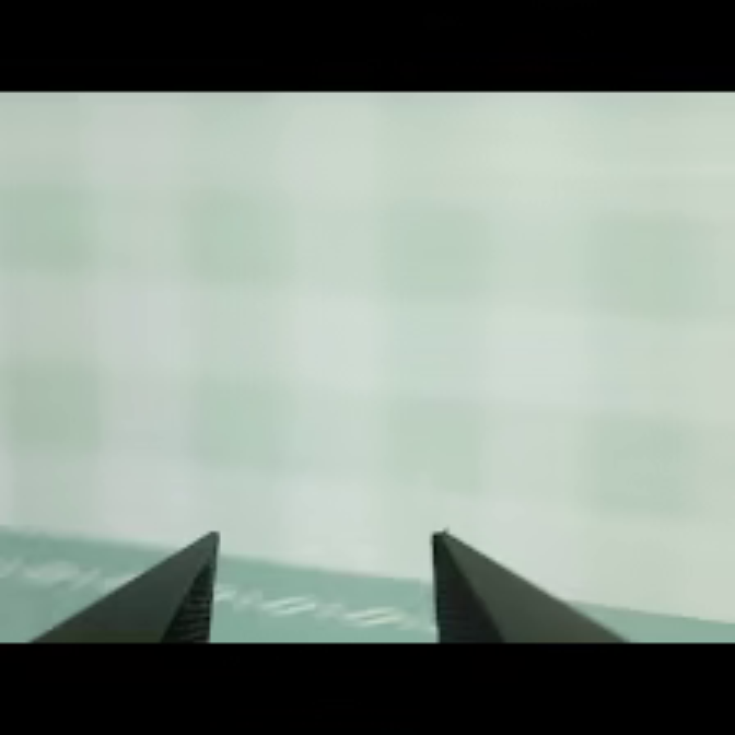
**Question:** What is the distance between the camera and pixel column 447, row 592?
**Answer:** 181 millimeters

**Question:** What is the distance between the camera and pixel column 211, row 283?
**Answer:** 308 millimeters

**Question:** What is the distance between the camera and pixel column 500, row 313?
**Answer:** 293 millimeters

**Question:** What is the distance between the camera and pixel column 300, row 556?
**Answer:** 314 millimeters

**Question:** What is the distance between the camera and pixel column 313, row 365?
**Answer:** 304 millimeters

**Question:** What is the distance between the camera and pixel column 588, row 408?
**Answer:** 292 millimeters

